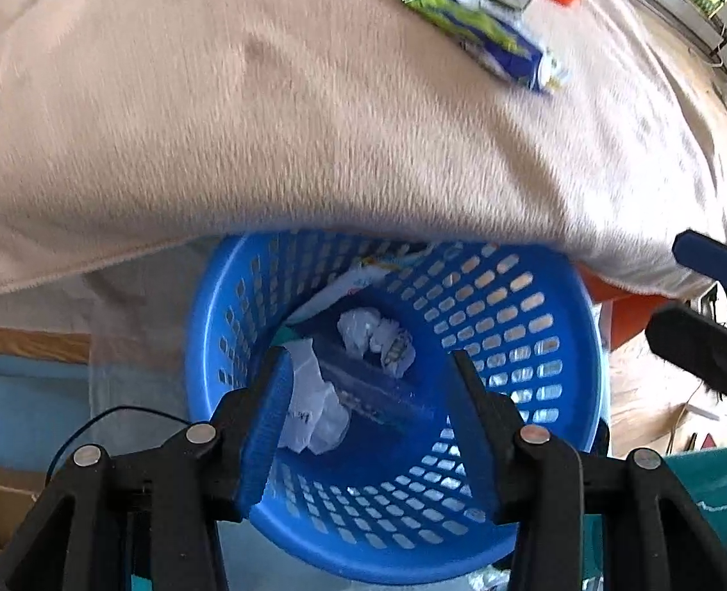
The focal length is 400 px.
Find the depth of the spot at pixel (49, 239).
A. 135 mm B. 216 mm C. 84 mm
A
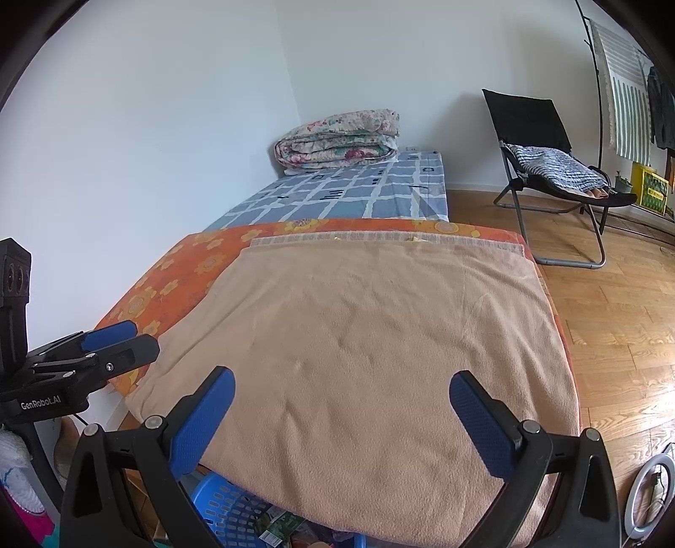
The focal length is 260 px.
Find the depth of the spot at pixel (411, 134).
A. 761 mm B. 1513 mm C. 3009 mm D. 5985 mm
B
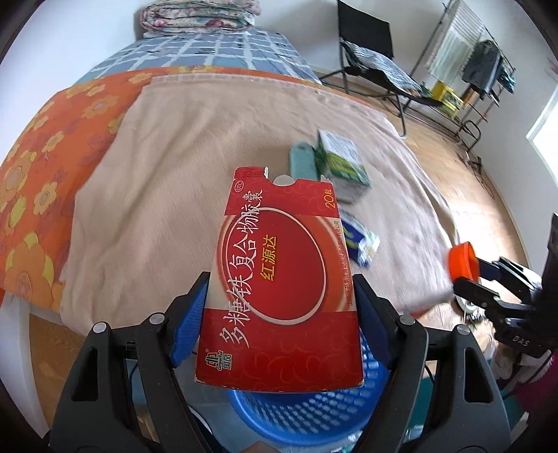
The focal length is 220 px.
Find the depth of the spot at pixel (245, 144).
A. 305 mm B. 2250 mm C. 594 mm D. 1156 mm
A
